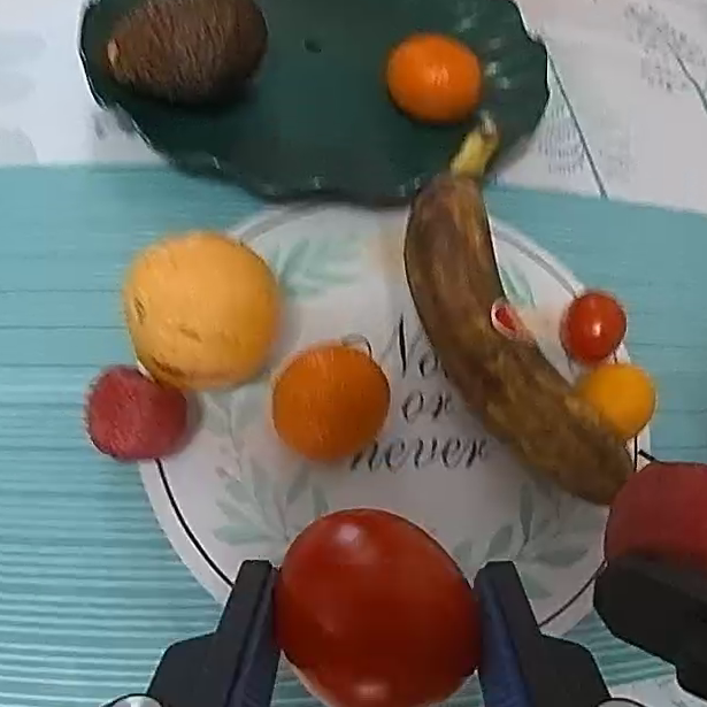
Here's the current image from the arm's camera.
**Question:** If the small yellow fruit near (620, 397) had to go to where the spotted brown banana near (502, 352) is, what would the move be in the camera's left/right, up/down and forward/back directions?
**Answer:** 4.7 centimeters to the left, 1.5 centimeters up and 1.0 centimeters back

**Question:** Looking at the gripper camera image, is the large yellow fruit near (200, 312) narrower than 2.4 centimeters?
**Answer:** no

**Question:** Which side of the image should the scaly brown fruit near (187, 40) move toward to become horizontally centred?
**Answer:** right

